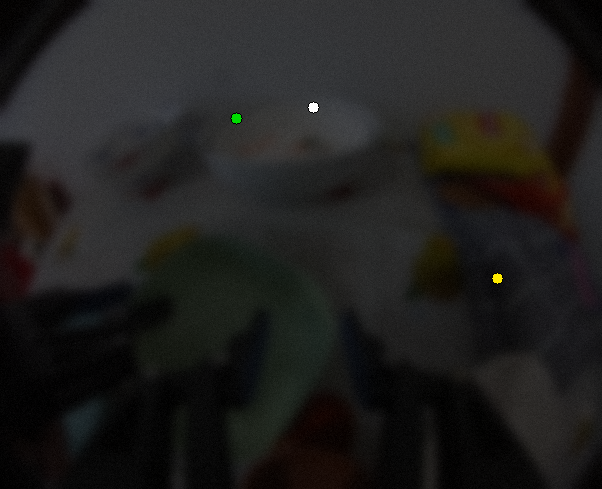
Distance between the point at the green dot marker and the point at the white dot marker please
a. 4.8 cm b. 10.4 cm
b. 10.4 cm
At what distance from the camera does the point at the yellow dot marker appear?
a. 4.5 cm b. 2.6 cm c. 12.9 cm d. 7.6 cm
c. 12.9 cm
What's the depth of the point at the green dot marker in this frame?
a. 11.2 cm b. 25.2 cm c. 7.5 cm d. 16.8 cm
b. 25.2 cm
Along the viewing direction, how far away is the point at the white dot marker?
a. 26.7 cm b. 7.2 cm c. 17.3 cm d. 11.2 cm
a. 26.7 cm
